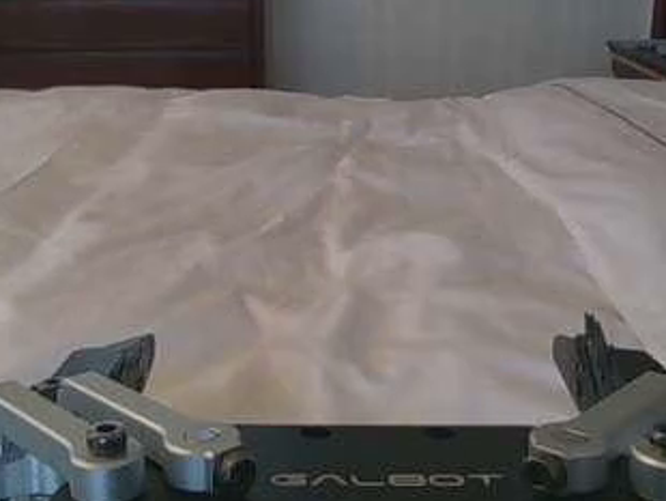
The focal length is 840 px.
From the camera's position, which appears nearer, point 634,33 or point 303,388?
point 303,388

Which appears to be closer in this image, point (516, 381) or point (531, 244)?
point (516, 381)

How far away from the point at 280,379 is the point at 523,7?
3085 mm

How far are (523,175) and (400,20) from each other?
2516mm

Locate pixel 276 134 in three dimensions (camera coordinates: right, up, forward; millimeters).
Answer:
(-86, 177, 1260)

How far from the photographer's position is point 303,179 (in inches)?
42.08

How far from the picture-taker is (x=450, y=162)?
1.14 m

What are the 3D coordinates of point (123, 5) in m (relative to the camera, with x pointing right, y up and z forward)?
(-0.741, 0.868, 2.890)

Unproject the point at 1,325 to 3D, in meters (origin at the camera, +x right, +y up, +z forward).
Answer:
(-0.252, -0.056, 0.642)

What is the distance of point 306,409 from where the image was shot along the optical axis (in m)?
0.57

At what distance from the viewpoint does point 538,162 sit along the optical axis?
1.02m

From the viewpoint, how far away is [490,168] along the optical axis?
3.629 ft

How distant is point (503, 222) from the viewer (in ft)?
2.74

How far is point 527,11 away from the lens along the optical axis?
3.38 metres

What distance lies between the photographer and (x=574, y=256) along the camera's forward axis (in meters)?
0.77

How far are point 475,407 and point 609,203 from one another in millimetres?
339

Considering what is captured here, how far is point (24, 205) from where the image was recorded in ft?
3.00

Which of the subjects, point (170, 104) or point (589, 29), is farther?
point (589, 29)

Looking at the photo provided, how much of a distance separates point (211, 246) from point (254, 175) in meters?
0.28

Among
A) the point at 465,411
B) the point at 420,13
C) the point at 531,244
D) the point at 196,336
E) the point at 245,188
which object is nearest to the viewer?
the point at 465,411

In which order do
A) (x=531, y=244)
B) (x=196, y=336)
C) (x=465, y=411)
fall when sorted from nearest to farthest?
1. (x=465, y=411)
2. (x=196, y=336)
3. (x=531, y=244)

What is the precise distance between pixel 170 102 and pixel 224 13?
1596mm

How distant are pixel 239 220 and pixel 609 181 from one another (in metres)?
0.39
